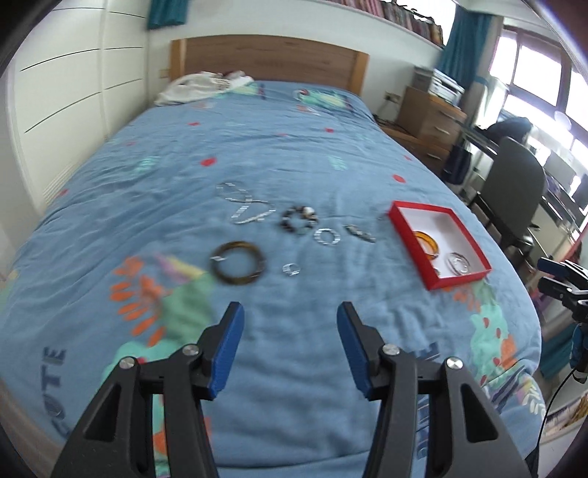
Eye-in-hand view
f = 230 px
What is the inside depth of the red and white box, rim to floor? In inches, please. around 1.2 inches
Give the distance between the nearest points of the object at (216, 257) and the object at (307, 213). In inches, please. around 2.7 inches
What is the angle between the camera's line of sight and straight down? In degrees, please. around 44 deg
